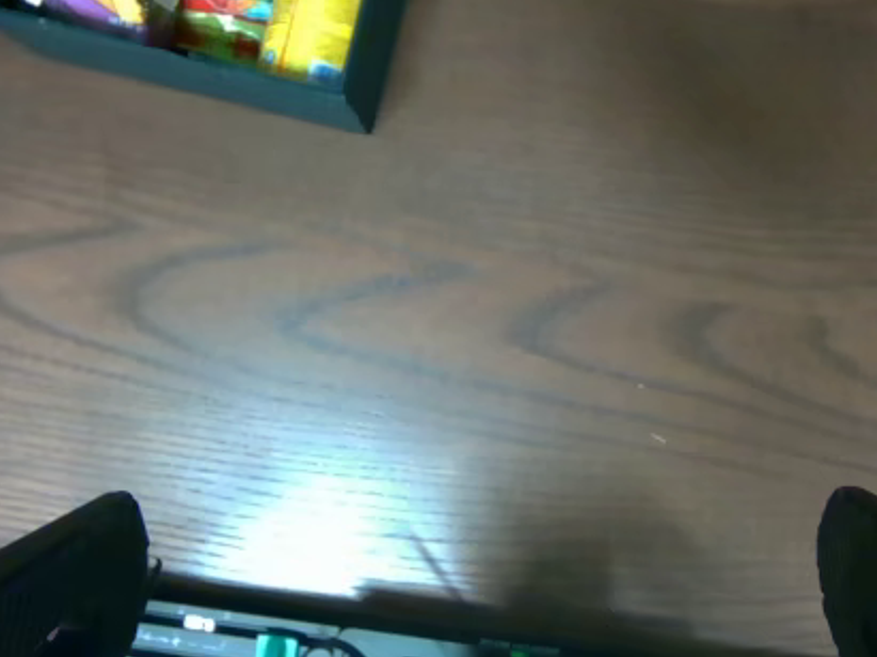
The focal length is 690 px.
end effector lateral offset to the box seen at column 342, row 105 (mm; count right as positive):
-69
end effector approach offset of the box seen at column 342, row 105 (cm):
29.5
